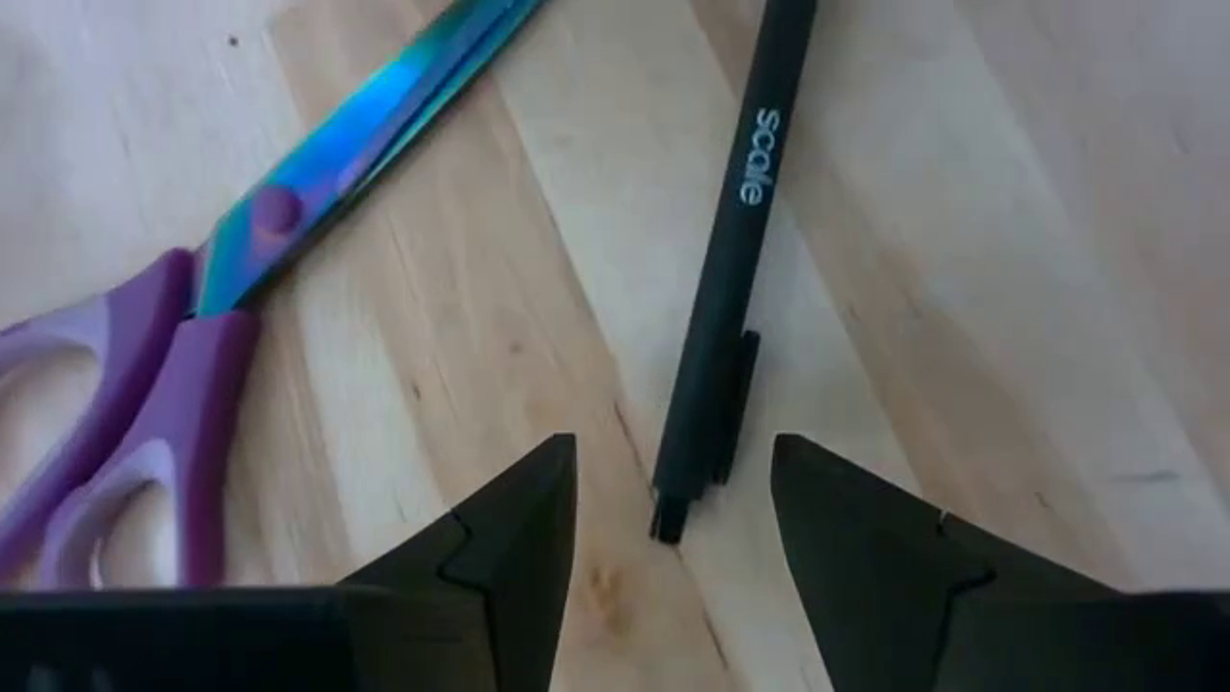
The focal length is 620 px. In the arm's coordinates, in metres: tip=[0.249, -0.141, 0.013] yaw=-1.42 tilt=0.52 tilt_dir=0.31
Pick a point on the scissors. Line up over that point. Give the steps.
Scissors: at (164, 329)
Going straight down, the gripper lands at: (677, 460)
Gap right in the picture ≈ -0.104 m
Gap up in the picture ≈ 0.026 m
Picture right, in the arm's axes = (cos(yaw), sin(yaw)) = (cos(-1.42), sin(-1.42)) = (0.150, -0.989)
Picture up, in the arm's axes = (-sin(yaw), cos(yaw)) = (0.989, 0.150)
Move = gap right × picture right + gap up × picture up = -0.104 × (0.150, -0.989) + 0.026 × (0.989, 0.150) = (0.010, 0.107) m
Target = tip + move = (0.249, -0.141) + (0.010, 0.107) = (0.259, -0.034) m
Length of the move = √(0.010² + 0.107²) = 0.107 m
Lined up before moving (within 0.02 m)? 0.107 ≥ 0.02, so no
